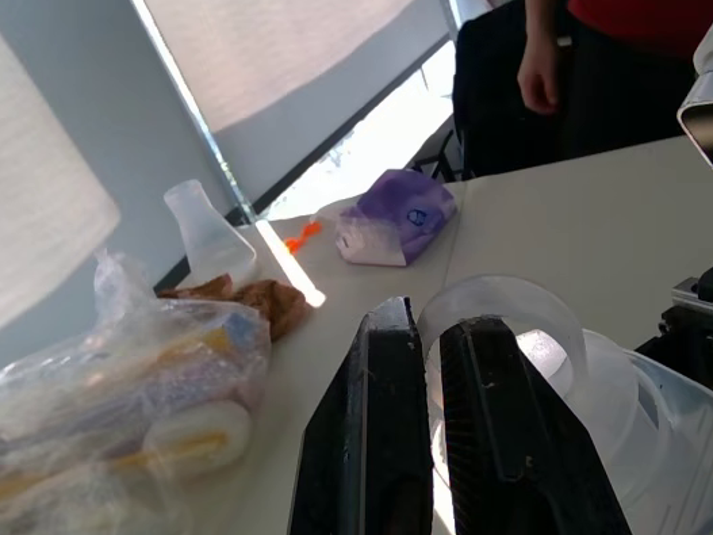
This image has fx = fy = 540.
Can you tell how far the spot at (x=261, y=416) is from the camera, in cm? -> 45.4 cm
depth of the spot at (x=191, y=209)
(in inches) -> 25.9 in
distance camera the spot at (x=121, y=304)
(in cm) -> 51.2 cm
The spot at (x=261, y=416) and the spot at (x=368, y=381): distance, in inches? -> 16.1 in
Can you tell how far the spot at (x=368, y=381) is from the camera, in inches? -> 2.8 in
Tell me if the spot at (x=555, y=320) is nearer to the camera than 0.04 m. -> no
